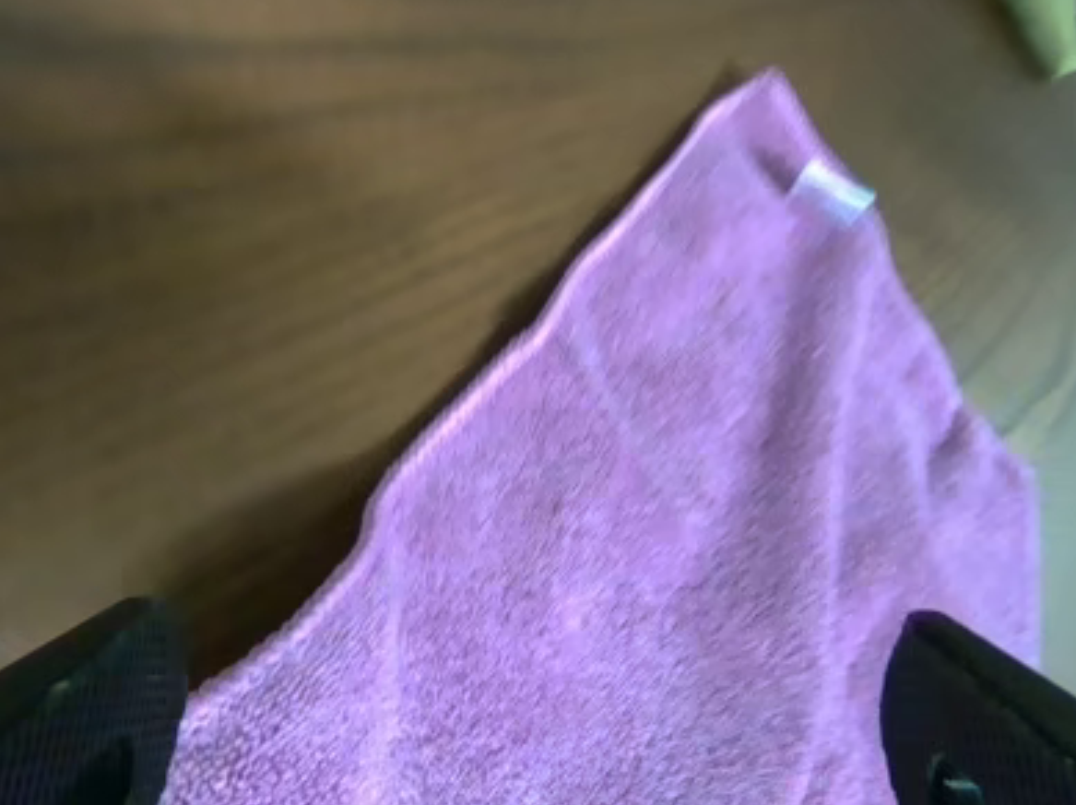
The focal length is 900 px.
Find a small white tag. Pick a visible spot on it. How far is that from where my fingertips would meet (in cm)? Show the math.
Where the fingertips would meet: pixel (517, 652), depth ≈ 9.5 cm
Small white tag: pixel (825, 183), depth ≈ 27.2 cm
Forward = object depth - fingertip depth = 27.2 - 9.5 = 17.7 cm
Right of the fingertips ≈ 9.2 cm
Down from the fingertips ≈ -7.9 cm
Straight-line distance = sqrt(forward^2 + right^2 + down^2) = sqrt(17.7^2 + 9.2^2 + (-7.9)^2) = 21.5 cm
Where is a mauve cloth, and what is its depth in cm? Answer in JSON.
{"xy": [715, 482], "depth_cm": 22.8}
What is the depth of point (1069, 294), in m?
0.40
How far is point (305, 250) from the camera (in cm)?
17.9
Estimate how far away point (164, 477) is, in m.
0.15
